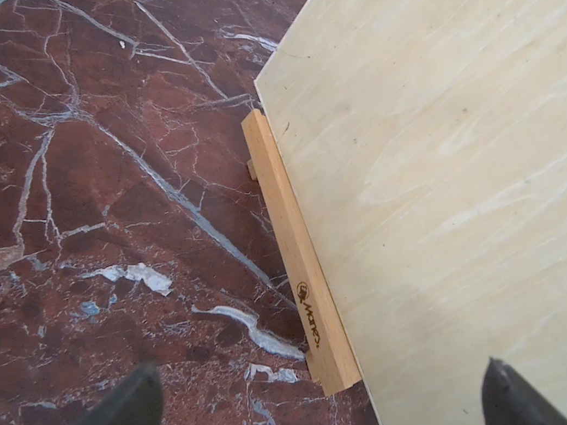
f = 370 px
Q1. Depth estimate for the spot at 285,95, please. (in m) Number only.
A1. 0.278

Q2. Depth estimate for the spot at 447,335, please. (in m) Number only.
A2. 0.176

Q3. Depth estimate for the spot at 124,113, please. (in m) Number only.
A3. 0.318

